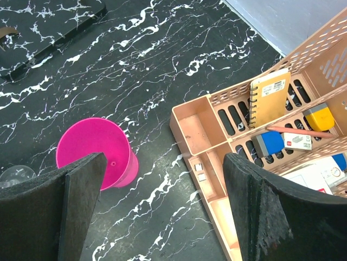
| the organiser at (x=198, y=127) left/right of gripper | right |
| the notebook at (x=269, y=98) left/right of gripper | right |
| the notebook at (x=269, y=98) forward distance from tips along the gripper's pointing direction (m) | 0.212 |
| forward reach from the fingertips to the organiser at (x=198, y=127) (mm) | 194 |
